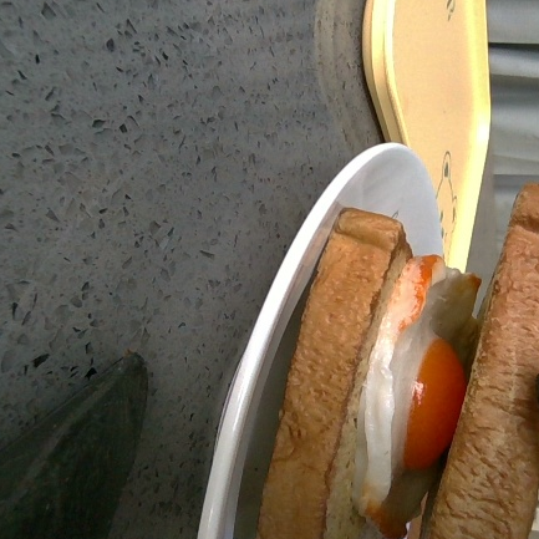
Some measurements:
gripper-frame up/down to the plate at column 387, row 181 (inches; use signs: + is up): 0.6
the plate at column 387, row 181 depth from viewpoint (inches): 5.9
the plate at column 387, row 181 horizontal offset from tool tip (inches; positive means left): -0.8
